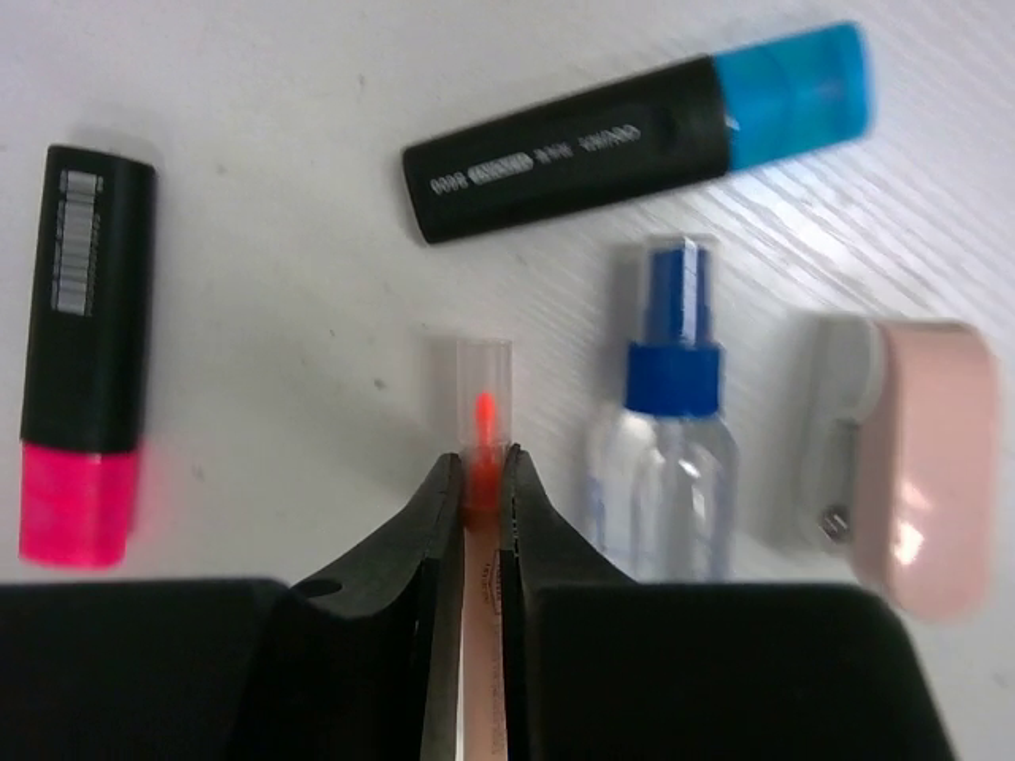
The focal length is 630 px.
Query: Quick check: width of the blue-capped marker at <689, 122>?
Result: 25 mm
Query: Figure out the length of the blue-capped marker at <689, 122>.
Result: 104 mm
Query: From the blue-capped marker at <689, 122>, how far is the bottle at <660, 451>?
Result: 74 mm
